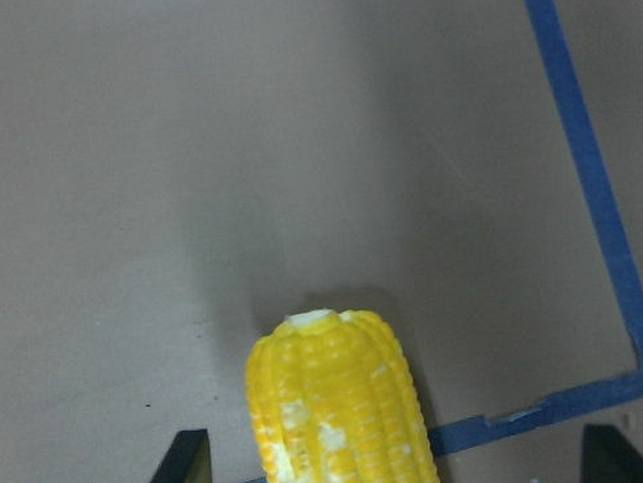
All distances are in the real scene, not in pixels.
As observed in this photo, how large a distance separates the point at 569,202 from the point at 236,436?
122 millimetres

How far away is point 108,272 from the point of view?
0.19m

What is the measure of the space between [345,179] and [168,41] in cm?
6.7

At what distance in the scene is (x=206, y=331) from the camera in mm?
185

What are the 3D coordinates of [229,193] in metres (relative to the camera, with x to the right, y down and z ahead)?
(-0.027, -0.015, 0.183)

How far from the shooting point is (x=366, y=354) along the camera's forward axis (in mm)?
171

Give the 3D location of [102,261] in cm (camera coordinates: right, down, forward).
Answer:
(-6.6, 0.6, 18.6)

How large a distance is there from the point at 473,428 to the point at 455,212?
6.6 centimetres

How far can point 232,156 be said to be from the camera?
0.594ft

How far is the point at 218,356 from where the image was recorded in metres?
0.18

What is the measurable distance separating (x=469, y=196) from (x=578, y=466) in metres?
0.09

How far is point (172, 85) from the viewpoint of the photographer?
180mm

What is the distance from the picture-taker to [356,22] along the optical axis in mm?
178

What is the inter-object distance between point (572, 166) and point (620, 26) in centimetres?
4.3

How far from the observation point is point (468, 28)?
177 millimetres

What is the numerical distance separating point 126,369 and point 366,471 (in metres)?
0.08

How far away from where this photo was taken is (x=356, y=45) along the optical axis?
17.9 centimetres

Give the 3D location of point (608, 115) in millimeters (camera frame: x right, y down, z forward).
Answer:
(85, -37, 176)
